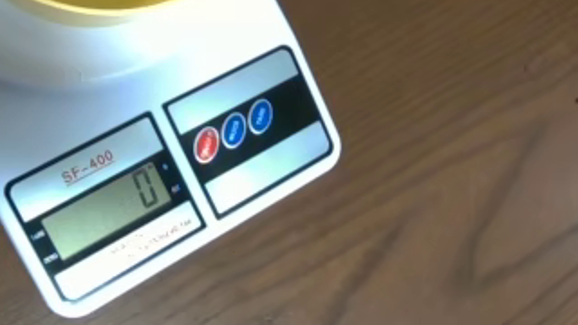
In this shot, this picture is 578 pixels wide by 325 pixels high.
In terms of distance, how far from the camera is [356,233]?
0.985 feet

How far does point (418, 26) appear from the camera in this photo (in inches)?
13.15

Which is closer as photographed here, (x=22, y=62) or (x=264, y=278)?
(x=22, y=62)

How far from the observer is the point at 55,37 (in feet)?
0.68

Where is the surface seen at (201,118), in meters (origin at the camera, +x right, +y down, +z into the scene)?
(-0.038, -0.019, 0.250)

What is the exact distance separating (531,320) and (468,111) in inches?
4.64

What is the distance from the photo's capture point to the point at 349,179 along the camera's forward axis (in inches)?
11.91

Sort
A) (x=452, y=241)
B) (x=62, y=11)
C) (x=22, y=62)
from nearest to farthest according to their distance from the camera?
(x=62, y=11) → (x=22, y=62) → (x=452, y=241)

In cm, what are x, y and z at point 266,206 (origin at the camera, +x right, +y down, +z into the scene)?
(-1.1, 2.0, 26.5)

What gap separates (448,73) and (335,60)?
0.228 ft

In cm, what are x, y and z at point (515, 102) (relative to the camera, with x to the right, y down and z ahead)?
(12.4, -3.4, 35.7)

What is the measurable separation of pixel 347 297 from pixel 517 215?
11.4 centimetres

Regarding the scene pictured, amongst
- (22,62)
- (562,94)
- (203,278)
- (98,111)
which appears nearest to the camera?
(22,62)

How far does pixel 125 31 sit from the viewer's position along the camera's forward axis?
0.22 m

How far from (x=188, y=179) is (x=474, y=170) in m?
0.17

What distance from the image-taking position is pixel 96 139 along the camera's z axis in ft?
0.75

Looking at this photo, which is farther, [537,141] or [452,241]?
[537,141]

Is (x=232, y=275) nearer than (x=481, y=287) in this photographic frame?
Yes

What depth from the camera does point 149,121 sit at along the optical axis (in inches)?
9.40

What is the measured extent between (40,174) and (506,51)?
0.878ft

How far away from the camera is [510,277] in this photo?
1.108ft

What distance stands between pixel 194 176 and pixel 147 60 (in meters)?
0.05

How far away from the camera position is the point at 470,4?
0.35 metres
